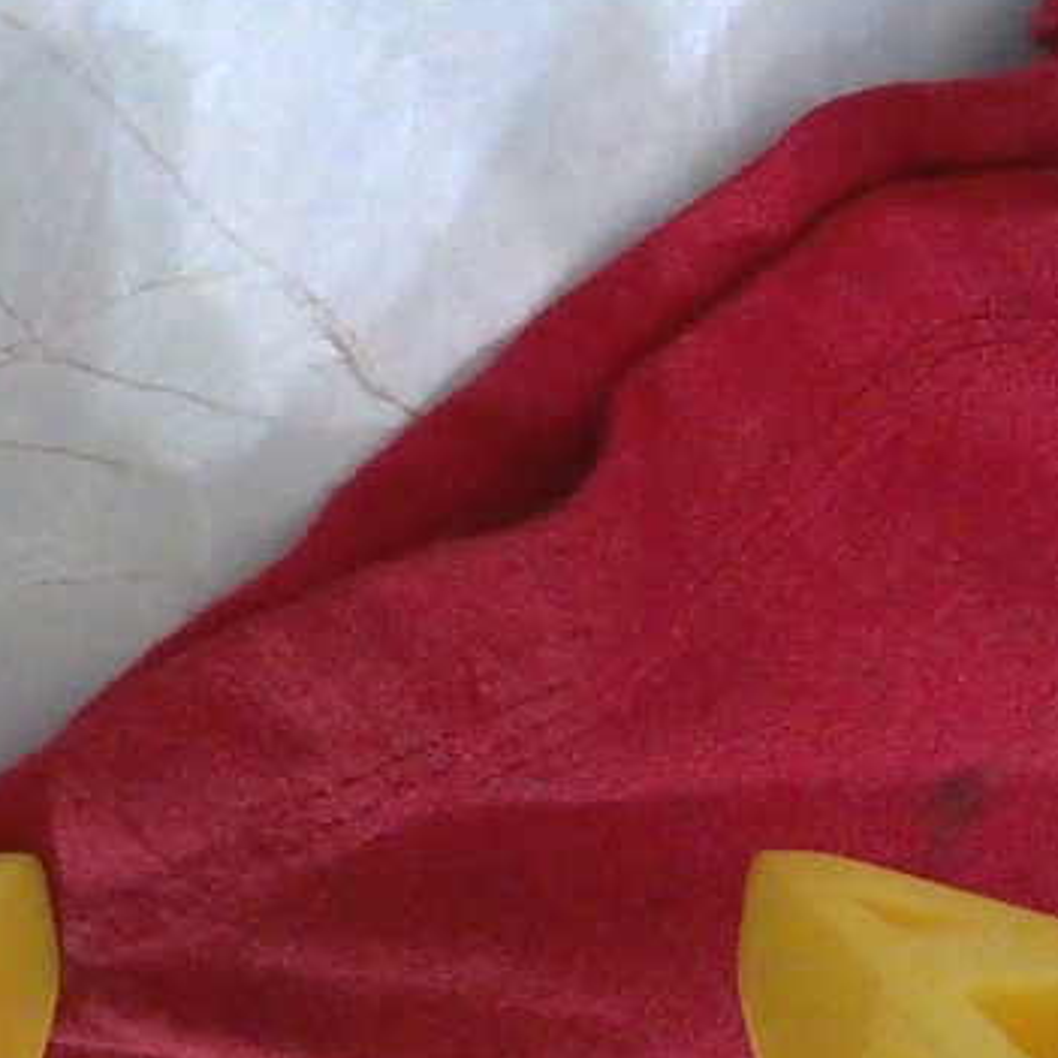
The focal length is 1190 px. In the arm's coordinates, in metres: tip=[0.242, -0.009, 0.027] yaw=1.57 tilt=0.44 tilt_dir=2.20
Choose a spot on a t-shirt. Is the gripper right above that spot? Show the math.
T-shirt: at (797, 586)
Going straight down, the gripper lands at: (368, 876)
Error right in the picture ≈ 0.040 m
Error up in the picture ≈ 0.021 m
Picture right, in the arm's axes = (cos(yaw), sin(yaw)) = (cos(1.57), sin(1.57)) = (0.001, 1.000)
Picture up, in the arm's axes = (-sin(yaw), cos(yaw)) = (-1.000, 0.001)
Move = error right × picture right + error up × picture up = 0.040 × (0.001, 1.000) + 0.021 × (-1.000, 0.001) = (-0.021, 0.040) m
Goal = tip + move = (0.242, -0.009) + (-0.021, 0.040) = (0.221, 0.031) m
Distance to move = √((-0.021)² + 0.040²) = 0.045 m
Lined up (within 0.02 m)? 0.045 ≥ 0.02, so no
